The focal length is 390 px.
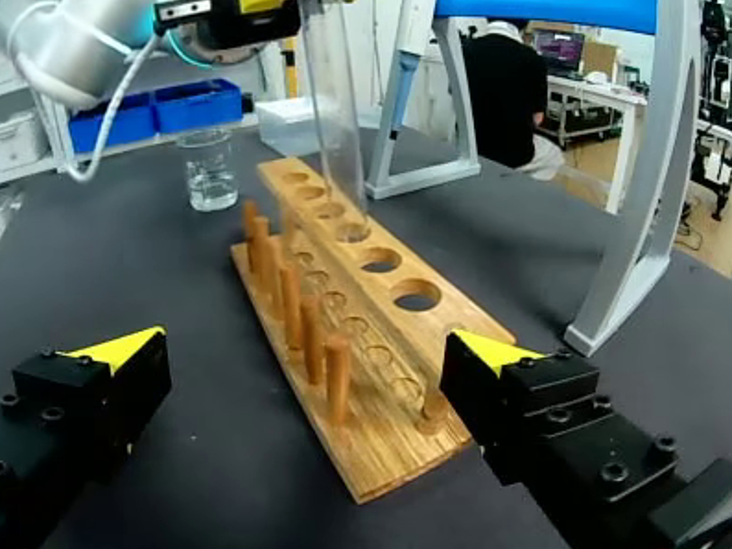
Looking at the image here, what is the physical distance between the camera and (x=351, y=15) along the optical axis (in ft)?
7.088

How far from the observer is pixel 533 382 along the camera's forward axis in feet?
0.244

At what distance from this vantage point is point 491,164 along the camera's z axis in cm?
52.0

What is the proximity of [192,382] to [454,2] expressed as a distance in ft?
1.243

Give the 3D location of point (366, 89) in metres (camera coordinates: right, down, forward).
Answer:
(0.025, -1.279, 2.494)

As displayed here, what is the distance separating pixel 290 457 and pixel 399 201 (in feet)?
1.020

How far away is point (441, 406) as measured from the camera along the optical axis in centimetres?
16.9

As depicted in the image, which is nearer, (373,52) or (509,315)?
(509,315)

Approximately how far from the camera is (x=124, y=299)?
0.282 m

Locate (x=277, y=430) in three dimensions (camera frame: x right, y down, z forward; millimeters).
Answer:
(-46, 89, 202)

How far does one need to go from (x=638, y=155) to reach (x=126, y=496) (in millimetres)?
341

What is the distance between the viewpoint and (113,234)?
367 mm

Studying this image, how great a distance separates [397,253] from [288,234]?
15.3 centimetres

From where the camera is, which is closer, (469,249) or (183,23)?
(183,23)

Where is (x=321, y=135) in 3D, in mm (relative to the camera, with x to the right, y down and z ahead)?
(-20, -65, 173)

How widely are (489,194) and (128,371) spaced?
1.422 feet

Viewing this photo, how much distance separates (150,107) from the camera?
4.594 ft

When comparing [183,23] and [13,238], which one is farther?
[13,238]

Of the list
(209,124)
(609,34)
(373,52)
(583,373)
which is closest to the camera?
(583,373)

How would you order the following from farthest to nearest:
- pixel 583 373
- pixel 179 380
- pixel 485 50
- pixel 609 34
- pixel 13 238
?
pixel 609 34
pixel 485 50
pixel 13 238
pixel 179 380
pixel 583 373

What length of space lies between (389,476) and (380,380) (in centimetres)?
6.1

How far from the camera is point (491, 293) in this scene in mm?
297

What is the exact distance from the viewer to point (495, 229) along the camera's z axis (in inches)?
14.87
